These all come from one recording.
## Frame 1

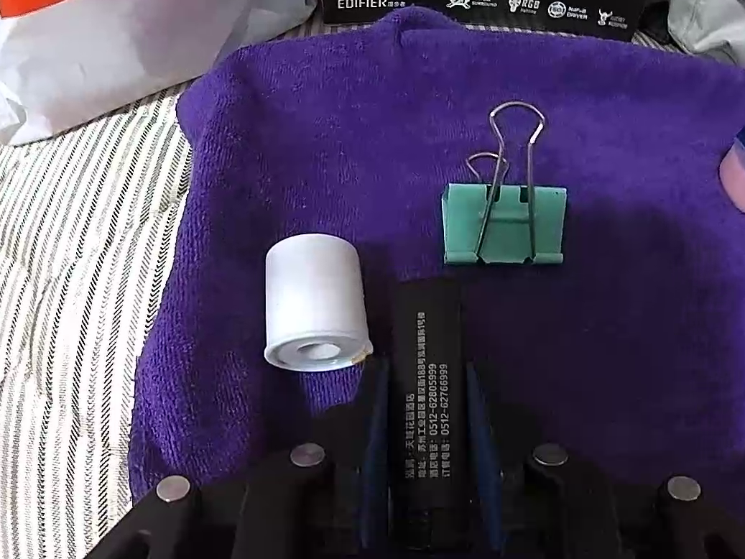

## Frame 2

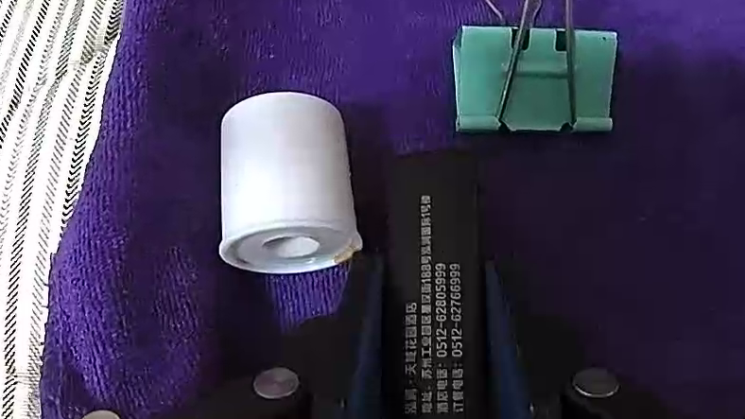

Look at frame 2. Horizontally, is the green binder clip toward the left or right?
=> right
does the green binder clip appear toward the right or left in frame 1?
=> right
